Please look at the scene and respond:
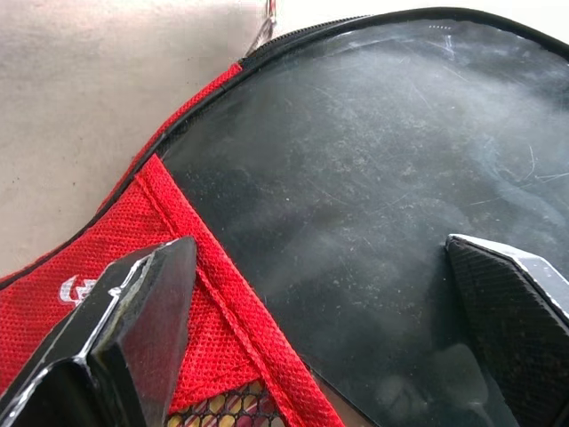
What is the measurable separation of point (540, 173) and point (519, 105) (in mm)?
30

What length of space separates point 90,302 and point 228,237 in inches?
1.90

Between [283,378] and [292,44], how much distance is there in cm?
11.8

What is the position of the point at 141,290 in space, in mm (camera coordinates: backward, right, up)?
(-66, -26, -15)

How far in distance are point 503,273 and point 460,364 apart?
2.9cm

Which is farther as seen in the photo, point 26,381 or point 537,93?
point 537,93

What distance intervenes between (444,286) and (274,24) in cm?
14.2

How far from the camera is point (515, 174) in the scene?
0.119m

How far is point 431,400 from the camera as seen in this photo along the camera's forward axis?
83 mm

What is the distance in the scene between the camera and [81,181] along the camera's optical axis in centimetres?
13.0

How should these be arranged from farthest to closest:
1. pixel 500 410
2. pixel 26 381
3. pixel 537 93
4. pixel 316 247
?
pixel 537 93 → pixel 316 247 → pixel 500 410 → pixel 26 381

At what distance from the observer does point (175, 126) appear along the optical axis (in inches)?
4.40

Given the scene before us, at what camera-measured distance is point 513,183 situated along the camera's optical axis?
0.118m

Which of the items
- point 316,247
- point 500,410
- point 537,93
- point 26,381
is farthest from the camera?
point 537,93

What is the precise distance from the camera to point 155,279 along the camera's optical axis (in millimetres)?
70

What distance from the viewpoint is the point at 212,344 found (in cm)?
9.1

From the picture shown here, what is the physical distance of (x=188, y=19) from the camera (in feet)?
0.579

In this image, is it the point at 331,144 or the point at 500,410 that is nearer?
the point at 500,410

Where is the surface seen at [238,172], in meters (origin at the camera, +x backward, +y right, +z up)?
(-0.112, -0.013, 0.013)

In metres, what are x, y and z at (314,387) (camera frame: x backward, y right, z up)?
(-0.085, 0.008, -0.042)

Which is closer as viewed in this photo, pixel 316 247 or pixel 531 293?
pixel 531 293

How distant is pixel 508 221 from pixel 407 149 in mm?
40

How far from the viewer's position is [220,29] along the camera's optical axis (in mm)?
172
